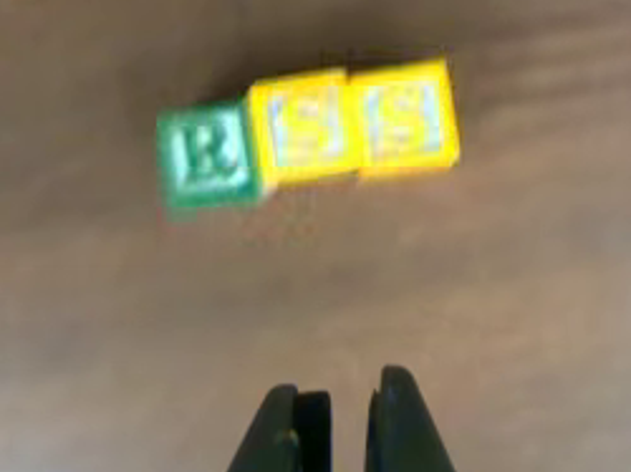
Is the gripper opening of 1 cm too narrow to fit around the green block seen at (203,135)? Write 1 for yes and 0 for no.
1
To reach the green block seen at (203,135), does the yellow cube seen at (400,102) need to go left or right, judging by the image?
left
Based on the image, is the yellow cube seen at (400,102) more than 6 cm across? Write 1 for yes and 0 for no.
0
